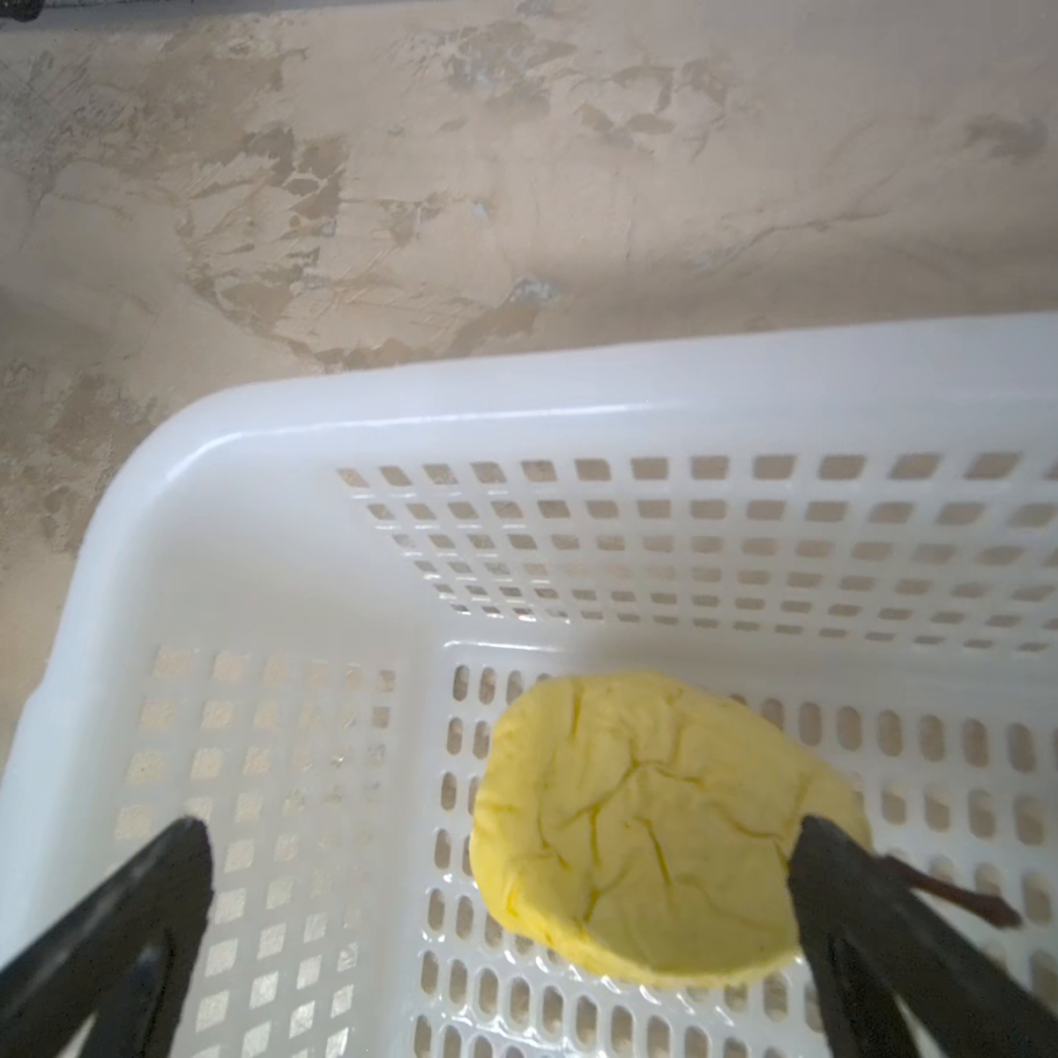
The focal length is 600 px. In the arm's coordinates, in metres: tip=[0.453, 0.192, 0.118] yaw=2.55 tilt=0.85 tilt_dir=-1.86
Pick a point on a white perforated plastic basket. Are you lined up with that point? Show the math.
White perforated plastic basket: at (251, 441)
Where the gripper would land if lowered vertically: (554, 826)
Offset right in the picture: about -0.049 m
Offset up in the picture: about 0.071 m
Picture right, in the arm's axes = (cos(yaw), sin(yaw)) = (cos(2.55), sin(2.55)) = (-0.830, 0.558)
Picture up, in the arm's axes = (-sin(yaw), cos(yaw)) = (-0.558, -0.830)
Move = offset right * picture right + offset up * picture up = -0.049 * (-0.830, 0.558) + 0.071 * (-0.558, -0.830) = (0.001, -0.086) m
New position = tip + move = (0.453, 0.192) + (0.001, -0.086) = (0.454, 0.106) m
Length of the move = sqrt(0.001^2 + (-0.086)^2) = 0.086 m
Lined up (within 0.02 m)? 0.086 >= 0.02, so no
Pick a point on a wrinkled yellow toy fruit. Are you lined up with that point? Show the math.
Wrinkled yellow toy fruit: at (655, 825)
Where the gripper would land if lowered vertically: (554, 826)
Offset right in the picture: about 0.022 m
Offset up in the picture: about 0.001 m
Picture right, in the arm's axes = (cos(yaw), sin(yaw)) = (cos(2.55), sin(2.55)) = (-0.830, 0.558)
Picture up, in the arm's axes = (-sin(yaw), cos(yaw)) = (-0.558, -0.830)
Move = offset right * picture right + offset up * picture up = 0.022 * (-0.830, 0.558) + 0.001 * (-0.558, -0.830) = (-0.019, 0.011) m
New position = tip + move = (0.453, 0.192) + (-0.019, 0.011) = (0.434, 0.203) m
Length of the move = sqrt((-0.019)^2 + 0.011^2) = 0.022 m
Lined up (within 0.02 m)? 0.022 >= 0.02, so no
